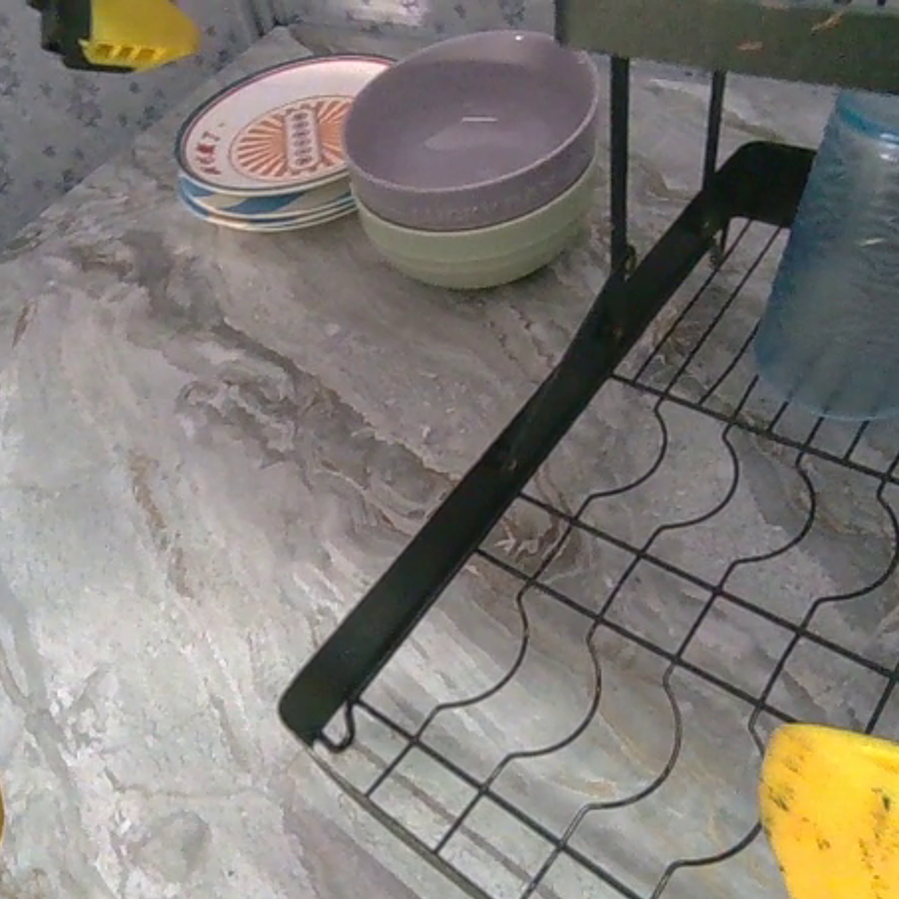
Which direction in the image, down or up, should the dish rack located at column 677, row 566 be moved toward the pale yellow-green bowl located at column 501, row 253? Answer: Up
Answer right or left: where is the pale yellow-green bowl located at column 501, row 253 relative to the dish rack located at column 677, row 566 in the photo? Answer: Left
